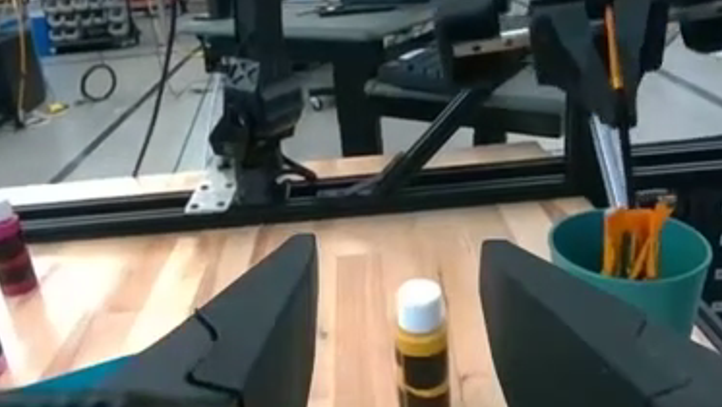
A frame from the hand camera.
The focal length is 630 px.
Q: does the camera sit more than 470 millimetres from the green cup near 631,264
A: Nope.
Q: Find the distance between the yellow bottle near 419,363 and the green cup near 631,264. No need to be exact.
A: The real-world distance between the yellow bottle near 419,363 and the green cup near 631,264 is approximately 134 millimetres.
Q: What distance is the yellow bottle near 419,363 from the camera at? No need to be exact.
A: In this image, the depth of the yellow bottle near 419,363 is roughly 386 millimetres.
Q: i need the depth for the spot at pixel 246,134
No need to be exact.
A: The distance between the lens and the spot at pixel 246,134 is 653 millimetres.
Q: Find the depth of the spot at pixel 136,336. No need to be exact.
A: Looking through the camera, the spot at pixel 136,336 is about 533 millimetres away.
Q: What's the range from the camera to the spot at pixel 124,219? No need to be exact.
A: In this image, the depth of the spot at pixel 124,219 is roughly 701 millimetres.
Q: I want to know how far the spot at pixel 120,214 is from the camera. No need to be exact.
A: Seen from the camera, the spot at pixel 120,214 lies at a depth of 711 millimetres.
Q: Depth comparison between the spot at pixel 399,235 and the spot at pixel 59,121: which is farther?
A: Comparing how far the spot at pixel 399,235 and the spot at pixel 59,121 are from the camera, the farther is the spot at pixel 59,121.
